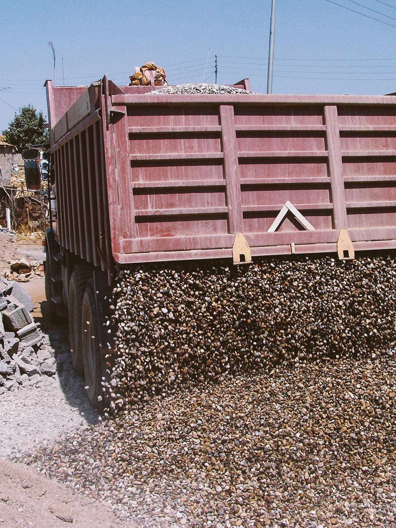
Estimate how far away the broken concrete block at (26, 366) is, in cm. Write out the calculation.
Endpoints: (16, 363), (40, 374)
Real size ≈ 30.3 cm
Size in pixels = √((40 − 16)² + (374 − 363)²) = 26 px
Focal length ≈ 560 px
Depth = focal length × real size ÷ size in pixels = 560 × 30.3 ÷ 26 = 652.6 cm
